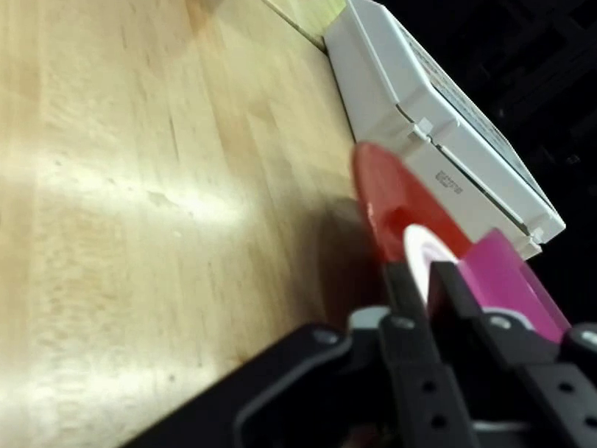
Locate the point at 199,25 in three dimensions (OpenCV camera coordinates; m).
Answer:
(-0.054, -0.109, 0.303)

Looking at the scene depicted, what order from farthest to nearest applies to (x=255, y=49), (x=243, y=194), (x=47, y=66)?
(x=255, y=49)
(x=243, y=194)
(x=47, y=66)

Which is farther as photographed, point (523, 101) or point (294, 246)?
point (523, 101)

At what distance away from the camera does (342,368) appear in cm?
11.5

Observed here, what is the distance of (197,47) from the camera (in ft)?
0.925

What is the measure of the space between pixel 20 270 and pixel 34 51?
0.284 ft

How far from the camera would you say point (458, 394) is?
0.303 ft

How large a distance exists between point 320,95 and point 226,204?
21.7 cm

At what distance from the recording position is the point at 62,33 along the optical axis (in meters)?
0.197

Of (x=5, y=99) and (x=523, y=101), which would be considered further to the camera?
(x=523, y=101)

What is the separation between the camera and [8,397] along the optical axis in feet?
0.349

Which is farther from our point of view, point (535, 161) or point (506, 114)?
point (506, 114)

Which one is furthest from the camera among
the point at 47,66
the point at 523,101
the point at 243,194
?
the point at 523,101

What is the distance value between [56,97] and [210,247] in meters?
0.066

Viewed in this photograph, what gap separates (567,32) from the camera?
45.47 inches

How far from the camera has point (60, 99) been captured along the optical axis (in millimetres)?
174

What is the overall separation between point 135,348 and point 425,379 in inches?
2.93

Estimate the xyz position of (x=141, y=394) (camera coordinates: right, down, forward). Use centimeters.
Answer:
(-3.7, 4.0, 12.8)

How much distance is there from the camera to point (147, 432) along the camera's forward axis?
0.089 metres

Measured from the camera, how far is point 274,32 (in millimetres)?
411

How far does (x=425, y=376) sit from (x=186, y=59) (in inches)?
8.30

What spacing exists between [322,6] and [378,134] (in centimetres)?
31.4

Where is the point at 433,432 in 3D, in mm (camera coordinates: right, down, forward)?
(21, 32, 81)
